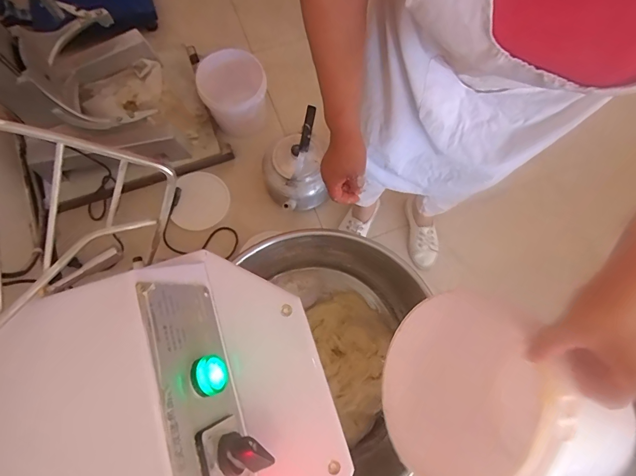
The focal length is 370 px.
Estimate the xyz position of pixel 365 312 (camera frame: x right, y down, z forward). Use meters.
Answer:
(0.106, 0.166, 0.815)

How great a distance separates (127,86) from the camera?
1.027 m

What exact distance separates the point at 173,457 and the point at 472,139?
22.40 inches

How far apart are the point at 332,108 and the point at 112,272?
0.846 metres

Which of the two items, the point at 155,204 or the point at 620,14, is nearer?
the point at 620,14

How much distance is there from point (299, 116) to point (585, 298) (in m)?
0.960

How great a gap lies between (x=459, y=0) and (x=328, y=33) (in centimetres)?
19.3

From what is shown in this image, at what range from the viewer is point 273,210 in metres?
1.093

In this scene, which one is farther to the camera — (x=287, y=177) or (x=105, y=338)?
(x=287, y=177)

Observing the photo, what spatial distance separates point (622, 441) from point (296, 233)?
470 millimetres

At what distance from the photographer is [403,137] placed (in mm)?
622

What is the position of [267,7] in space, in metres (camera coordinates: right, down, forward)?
(-0.150, -0.687, 1.093)

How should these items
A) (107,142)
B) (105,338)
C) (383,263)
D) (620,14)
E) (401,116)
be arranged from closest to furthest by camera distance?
(620,14)
(105,338)
(401,116)
(383,263)
(107,142)

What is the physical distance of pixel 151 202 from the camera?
3.550ft

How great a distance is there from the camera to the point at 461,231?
1.156 meters

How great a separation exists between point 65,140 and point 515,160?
1.952ft

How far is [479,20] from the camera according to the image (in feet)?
0.826

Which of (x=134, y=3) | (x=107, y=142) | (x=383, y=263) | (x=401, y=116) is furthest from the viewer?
(x=134, y=3)

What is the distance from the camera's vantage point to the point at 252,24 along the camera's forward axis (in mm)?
1094

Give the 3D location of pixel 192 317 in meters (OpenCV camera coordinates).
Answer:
(-0.104, 0.066, 0.305)

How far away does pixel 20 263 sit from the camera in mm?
983

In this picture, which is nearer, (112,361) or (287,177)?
(112,361)

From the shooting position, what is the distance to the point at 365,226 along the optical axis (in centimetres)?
104.6
